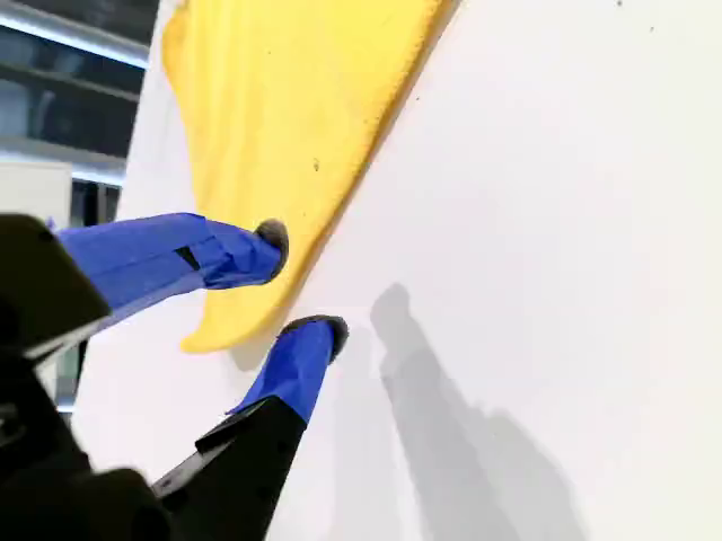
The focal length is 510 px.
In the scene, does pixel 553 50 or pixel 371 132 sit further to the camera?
pixel 371 132

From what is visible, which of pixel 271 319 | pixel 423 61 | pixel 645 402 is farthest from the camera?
pixel 271 319

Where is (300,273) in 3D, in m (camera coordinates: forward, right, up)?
(0.216, -0.027, -0.001)

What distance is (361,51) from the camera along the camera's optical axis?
7.49 inches

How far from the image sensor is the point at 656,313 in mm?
108

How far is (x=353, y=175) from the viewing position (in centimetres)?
19.1

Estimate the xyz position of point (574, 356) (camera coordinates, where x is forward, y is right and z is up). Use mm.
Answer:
(121, 50, -21)

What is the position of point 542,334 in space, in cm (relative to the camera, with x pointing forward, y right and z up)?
(12.9, 4.5, -1.6)

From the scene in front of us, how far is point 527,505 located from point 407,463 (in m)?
0.043

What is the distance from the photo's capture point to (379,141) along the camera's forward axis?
0.606 ft

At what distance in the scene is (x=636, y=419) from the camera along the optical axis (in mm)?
109

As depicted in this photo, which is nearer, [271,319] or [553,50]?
[553,50]

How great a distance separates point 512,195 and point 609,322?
42mm

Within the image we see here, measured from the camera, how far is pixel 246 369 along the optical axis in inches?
9.46

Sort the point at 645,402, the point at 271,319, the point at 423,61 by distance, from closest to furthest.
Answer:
1. the point at 645,402
2. the point at 423,61
3. the point at 271,319

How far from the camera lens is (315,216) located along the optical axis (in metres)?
0.208

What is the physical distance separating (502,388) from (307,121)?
14.2 centimetres

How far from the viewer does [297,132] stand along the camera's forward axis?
0.747 feet

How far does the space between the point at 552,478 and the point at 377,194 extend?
0.106 m

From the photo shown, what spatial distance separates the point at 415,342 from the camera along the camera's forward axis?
16.2 centimetres

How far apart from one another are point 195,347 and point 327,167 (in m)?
0.142

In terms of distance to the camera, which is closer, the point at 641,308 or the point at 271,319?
the point at 641,308
